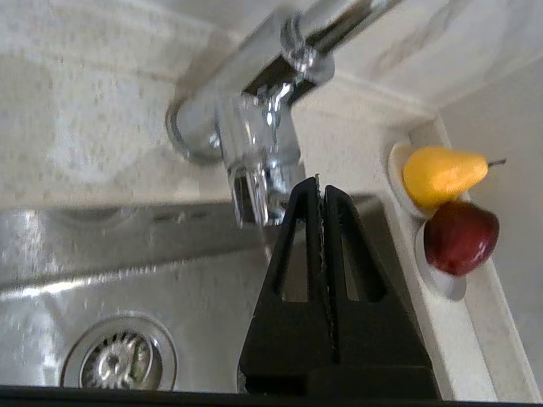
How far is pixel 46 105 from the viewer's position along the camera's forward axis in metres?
0.196

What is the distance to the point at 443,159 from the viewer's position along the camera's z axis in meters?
0.434

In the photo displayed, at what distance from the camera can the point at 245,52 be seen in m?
0.210

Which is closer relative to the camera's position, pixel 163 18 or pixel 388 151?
pixel 163 18

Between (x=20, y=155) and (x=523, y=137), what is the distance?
19.56 inches

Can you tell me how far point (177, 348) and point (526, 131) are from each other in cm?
48.7

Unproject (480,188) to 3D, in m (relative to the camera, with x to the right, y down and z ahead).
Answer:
(0.269, -0.019, 0.463)

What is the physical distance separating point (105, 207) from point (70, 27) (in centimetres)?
9.9

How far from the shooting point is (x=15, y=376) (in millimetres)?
323

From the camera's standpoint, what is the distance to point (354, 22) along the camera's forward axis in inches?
7.09

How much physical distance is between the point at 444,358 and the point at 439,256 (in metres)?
0.110

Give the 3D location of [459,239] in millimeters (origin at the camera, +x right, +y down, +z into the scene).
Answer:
(207, 40, 397)

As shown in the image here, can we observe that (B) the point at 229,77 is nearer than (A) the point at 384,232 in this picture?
Yes

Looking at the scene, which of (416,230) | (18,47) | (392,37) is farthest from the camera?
(416,230)

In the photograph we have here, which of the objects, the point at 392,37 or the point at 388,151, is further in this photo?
the point at 388,151

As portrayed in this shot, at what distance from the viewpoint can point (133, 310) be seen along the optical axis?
1.347 feet

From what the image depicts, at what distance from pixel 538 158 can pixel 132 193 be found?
1.468ft

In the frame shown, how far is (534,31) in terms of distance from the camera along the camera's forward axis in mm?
359

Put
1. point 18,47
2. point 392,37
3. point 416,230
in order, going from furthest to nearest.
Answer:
point 416,230 → point 392,37 → point 18,47

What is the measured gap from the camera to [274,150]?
20.8 centimetres

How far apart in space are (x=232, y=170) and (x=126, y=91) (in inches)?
3.53

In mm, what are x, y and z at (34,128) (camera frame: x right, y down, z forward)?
(-120, -38, 189)

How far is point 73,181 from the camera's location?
194mm
